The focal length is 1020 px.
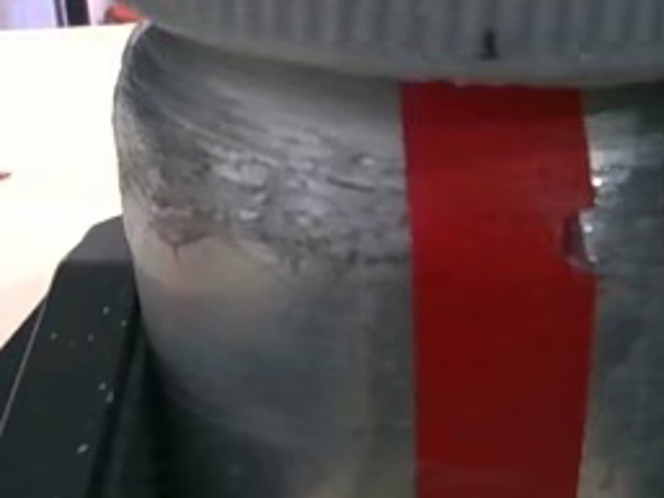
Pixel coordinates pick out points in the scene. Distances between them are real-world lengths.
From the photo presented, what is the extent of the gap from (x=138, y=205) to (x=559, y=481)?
3.1 cm

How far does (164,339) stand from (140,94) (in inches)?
0.66

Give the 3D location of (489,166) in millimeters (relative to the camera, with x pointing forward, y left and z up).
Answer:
(55, -9, 5)

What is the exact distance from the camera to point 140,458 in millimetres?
70

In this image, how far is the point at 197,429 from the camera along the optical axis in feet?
0.228

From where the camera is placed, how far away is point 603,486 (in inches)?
2.48

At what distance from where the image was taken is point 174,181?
0.062 m

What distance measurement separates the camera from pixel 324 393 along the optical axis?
2.42 inches

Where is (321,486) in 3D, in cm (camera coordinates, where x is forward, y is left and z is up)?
(6.5, 0.1, -1.5)

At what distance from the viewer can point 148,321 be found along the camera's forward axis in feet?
0.232

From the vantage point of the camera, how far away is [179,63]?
61 millimetres

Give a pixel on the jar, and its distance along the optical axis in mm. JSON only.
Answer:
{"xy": [463, 452], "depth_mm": 61}

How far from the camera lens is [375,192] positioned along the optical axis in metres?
0.056
